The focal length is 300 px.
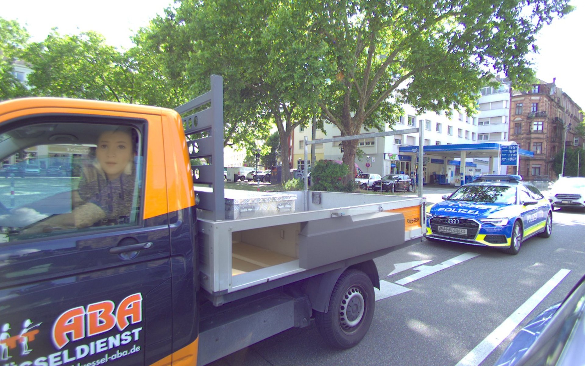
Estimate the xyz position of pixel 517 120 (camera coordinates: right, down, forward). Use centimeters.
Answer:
(4106, -1018, 5430)

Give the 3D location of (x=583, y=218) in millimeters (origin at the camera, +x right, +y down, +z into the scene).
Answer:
(11531, 1459, 11822)

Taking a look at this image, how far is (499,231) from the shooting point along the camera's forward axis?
5.90 m

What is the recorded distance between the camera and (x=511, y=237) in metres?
5.92

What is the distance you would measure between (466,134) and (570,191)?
144 feet

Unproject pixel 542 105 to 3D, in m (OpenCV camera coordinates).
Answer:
(44.29, -12.46, 52.74)

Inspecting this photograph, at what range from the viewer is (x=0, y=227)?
237 centimetres

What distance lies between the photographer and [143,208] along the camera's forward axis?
290 centimetres

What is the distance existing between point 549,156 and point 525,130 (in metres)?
8.19

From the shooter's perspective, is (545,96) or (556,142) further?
(556,142)

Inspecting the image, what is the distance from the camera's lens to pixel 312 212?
484 cm

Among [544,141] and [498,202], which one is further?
[544,141]

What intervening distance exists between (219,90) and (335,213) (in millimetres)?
3029

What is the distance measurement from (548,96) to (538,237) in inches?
2449

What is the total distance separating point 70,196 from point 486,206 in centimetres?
711

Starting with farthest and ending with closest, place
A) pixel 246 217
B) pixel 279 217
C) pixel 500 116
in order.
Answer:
pixel 500 116, pixel 279 217, pixel 246 217

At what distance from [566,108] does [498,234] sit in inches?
3217

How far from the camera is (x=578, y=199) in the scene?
14280 mm

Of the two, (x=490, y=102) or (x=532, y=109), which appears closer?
(x=532, y=109)

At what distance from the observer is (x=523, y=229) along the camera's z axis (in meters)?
6.28

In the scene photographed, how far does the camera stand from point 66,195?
73.6 inches

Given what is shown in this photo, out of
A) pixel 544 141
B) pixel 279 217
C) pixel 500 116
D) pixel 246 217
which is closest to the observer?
pixel 246 217

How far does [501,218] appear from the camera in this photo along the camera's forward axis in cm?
603
